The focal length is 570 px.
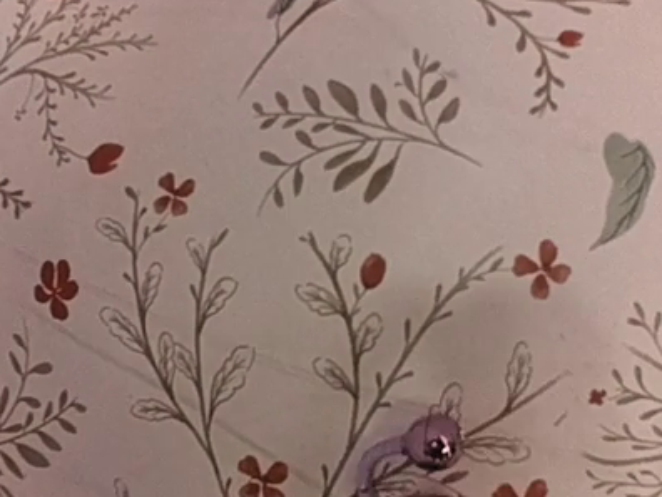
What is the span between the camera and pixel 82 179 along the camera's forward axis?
0.500ft

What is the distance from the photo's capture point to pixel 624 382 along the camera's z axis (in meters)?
0.11

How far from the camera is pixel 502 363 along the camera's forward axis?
12.1cm

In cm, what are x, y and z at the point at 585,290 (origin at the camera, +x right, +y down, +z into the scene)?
(5.7, 0.9, 11.9)

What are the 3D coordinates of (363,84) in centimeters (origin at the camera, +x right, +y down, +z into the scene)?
(0.8, -4.0, 13.6)

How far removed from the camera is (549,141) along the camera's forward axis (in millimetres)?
124

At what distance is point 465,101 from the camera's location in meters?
0.13

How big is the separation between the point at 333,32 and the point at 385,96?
2.3cm

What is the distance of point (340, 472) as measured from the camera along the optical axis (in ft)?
0.42

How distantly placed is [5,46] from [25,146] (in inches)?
1.69

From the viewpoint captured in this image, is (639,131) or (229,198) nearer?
(639,131)

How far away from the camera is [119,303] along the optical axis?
0.476 ft

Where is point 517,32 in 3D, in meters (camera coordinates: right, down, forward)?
(0.045, -0.054, 0.129)

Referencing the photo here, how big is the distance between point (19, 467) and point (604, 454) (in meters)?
0.16

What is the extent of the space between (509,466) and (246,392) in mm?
65

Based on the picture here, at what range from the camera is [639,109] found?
0.394 feet

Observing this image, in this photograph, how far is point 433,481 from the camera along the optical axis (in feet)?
0.40

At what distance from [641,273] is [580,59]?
53mm

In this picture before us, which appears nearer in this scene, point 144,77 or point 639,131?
point 639,131
